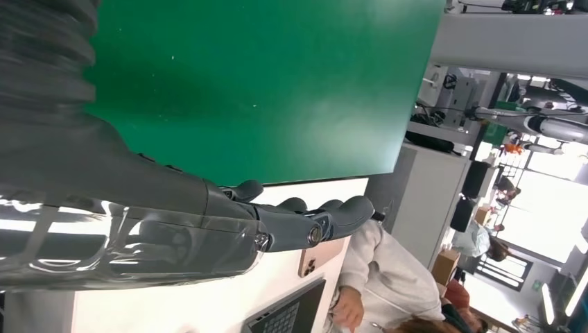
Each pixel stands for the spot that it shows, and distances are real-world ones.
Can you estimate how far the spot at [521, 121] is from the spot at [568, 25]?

15.1in.

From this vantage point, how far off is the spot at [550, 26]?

40.2in.

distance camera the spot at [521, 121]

49.3in.

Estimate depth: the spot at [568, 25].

39.1in.

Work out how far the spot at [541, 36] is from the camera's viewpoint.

40.7in.

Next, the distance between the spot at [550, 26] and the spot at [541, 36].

1.4in.

